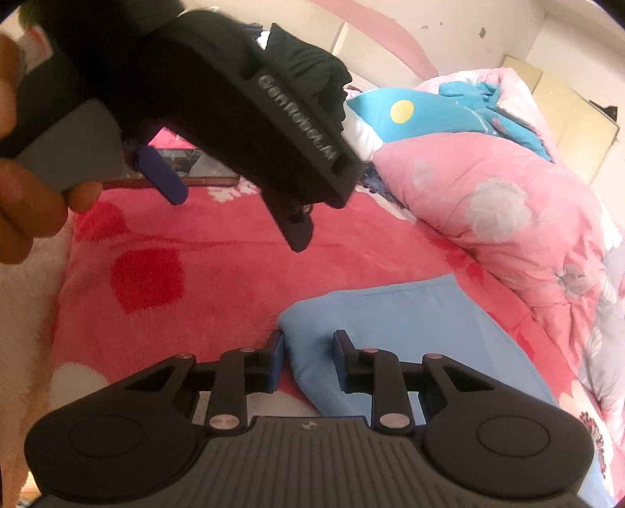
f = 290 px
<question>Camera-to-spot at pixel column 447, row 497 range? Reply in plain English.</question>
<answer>The z-distance from the camera to the spot at pixel column 447, row 497 is 1.3 inches.</answer>
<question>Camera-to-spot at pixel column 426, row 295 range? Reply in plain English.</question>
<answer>The z-distance from the camera to the spot at pixel column 426, row 295 is 10.0 inches.</answer>
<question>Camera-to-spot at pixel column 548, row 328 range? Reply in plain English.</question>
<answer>The z-distance from the camera to the spot at pixel column 548, row 328 is 13.9 inches.</answer>
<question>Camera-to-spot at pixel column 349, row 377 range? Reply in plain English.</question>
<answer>The z-distance from the camera to the spot at pixel column 349, row 377 is 3.6 inches.</answer>
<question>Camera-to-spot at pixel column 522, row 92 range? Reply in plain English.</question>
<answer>The z-distance from the camera to the spot at pixel column 522, row 92 is 18.4 inches.</answer>
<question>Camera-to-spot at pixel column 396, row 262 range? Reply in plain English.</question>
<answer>The z-distance from the camera to the spot at pixel column 396, row 262 is 11.4 inches.</answer>
